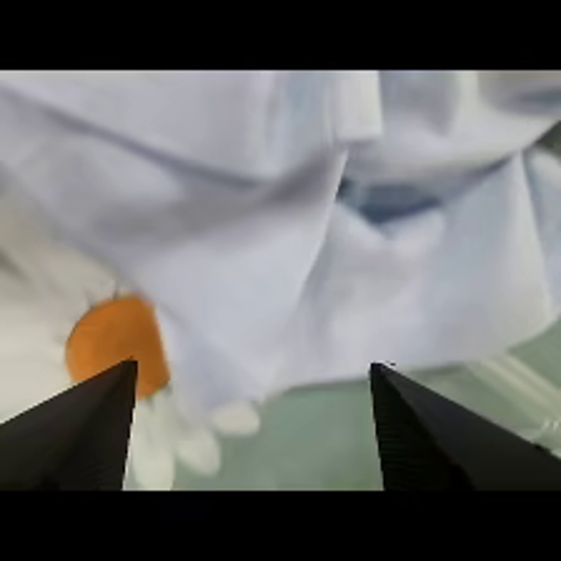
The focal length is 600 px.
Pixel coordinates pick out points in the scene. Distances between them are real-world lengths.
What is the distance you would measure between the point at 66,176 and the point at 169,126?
0.032 m

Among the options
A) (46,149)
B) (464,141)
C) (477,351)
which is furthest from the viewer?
(477,351)

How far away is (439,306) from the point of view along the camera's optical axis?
237 millimetres

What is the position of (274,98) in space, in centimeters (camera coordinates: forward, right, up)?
(18.0, 0.4, 5.7)

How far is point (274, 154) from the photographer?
186 millimetres

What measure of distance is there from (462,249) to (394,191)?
0.040 m

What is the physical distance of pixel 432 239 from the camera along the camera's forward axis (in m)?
0.223

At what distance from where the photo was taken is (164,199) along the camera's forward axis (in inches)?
7.14

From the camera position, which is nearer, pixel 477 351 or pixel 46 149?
pixel 46 149

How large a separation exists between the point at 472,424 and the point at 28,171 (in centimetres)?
13.3

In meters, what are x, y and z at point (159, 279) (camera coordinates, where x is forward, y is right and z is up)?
(0.189, -0.032, 0.003)

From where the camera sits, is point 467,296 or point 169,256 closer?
point 169,256

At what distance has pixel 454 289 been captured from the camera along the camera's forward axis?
0.775ft

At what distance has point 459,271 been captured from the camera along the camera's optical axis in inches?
9.17

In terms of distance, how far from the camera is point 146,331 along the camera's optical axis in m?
0.194

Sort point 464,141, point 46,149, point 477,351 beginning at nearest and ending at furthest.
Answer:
point 46,149 → point 464,141 → point 477,351

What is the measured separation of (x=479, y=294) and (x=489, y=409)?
0.213ft

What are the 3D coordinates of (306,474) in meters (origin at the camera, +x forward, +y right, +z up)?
(0.248, 0.019, -0.076)

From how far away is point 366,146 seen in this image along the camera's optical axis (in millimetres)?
196

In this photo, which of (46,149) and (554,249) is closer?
(46,149)

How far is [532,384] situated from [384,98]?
15.9 cm

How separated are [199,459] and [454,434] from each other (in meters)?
0.154

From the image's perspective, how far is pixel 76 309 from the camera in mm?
185
